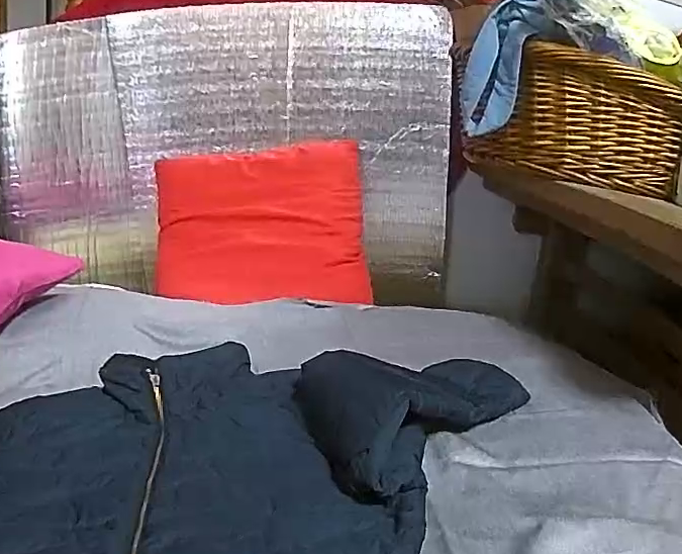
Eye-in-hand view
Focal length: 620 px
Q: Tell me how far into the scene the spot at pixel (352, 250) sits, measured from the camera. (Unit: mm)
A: 1173 mm, roughly.
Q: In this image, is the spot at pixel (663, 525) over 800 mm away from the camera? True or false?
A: false
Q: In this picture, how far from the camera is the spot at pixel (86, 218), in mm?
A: Its depth is about 1262 mm.
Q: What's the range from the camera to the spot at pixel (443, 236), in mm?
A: Its depth is about 1337 mm.
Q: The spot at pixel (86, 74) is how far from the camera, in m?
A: That's 1.175 m.
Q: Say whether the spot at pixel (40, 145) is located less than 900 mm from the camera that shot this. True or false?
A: false
